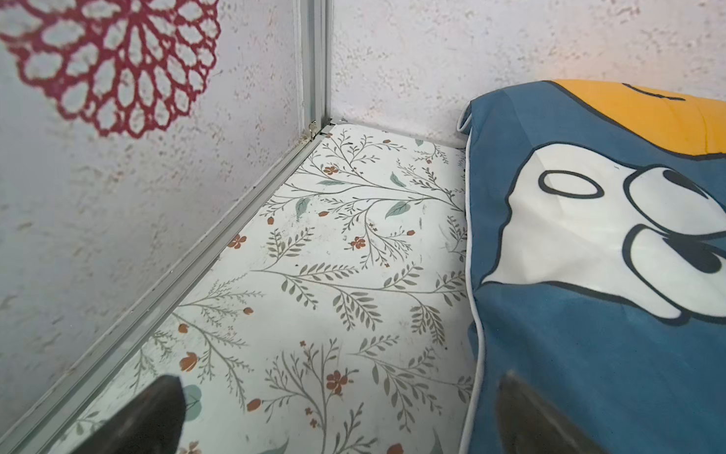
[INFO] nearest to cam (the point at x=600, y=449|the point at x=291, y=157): The point at x=600, y=449
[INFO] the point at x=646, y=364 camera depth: 143 millimeters
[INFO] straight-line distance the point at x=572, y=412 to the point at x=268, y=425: 148 millimeters
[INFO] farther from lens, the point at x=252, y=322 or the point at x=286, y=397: The point at x=252, y=322
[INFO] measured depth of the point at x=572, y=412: 138 millimeters
